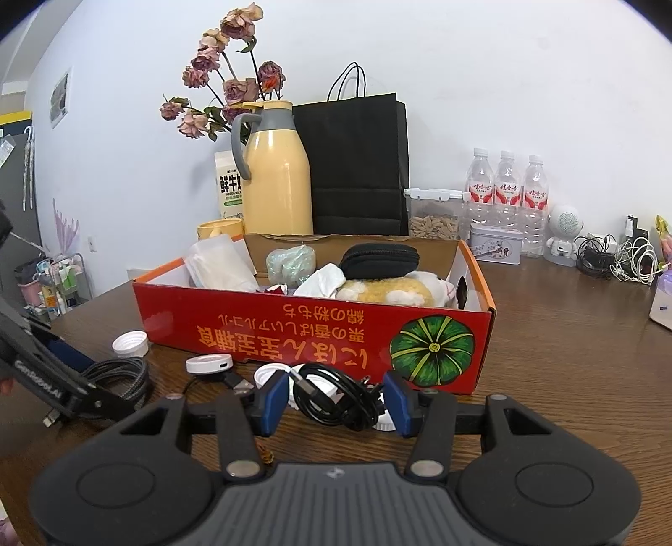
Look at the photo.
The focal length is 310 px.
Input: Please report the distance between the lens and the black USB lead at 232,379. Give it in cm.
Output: 22.9cm
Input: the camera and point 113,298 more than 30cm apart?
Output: yes
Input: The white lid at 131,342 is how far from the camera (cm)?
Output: 27.4cm
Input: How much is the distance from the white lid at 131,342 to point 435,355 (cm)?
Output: 29.1cm
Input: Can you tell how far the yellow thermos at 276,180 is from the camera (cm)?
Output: 53.9cm
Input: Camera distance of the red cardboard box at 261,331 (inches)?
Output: 9.5in
